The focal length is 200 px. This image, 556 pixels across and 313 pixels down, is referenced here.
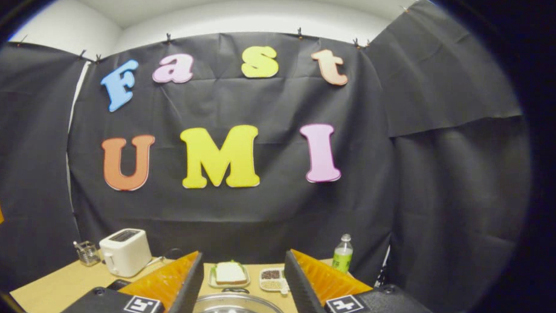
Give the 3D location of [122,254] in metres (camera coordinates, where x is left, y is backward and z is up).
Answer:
(0.504, -0.406, -0.360)

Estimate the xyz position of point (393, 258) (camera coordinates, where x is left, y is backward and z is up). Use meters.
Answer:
(-0.669, -0.774, -0.580)

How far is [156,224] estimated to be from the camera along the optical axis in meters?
0.72

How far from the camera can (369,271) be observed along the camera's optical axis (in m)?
0.83

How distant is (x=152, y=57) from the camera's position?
83.4cm

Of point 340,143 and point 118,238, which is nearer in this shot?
point 118,238

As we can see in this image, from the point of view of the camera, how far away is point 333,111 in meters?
0.94

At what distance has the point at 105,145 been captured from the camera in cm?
67.7

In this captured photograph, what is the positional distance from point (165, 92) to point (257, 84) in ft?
1.58

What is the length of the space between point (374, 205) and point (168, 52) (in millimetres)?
1503

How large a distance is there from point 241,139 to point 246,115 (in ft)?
0.45

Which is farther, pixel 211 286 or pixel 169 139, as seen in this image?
pixel 169 139

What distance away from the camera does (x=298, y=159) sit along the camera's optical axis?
0.88m

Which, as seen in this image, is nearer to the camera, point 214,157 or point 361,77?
point 214,157

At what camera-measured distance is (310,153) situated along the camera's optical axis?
2.913 ft

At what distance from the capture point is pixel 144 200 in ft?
2.37

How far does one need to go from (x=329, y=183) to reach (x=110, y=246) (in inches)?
37.02
